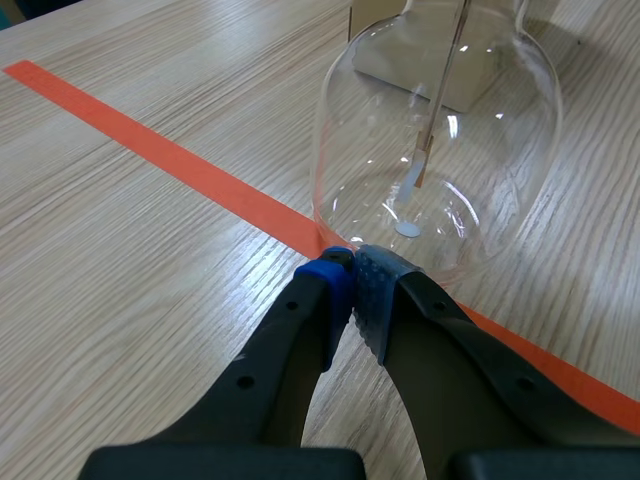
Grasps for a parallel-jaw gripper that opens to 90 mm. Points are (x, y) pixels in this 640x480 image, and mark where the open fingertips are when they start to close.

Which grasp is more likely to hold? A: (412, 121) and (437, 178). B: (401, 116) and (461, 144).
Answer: B

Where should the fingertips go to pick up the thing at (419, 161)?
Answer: [[397, 141], [447, 151]]

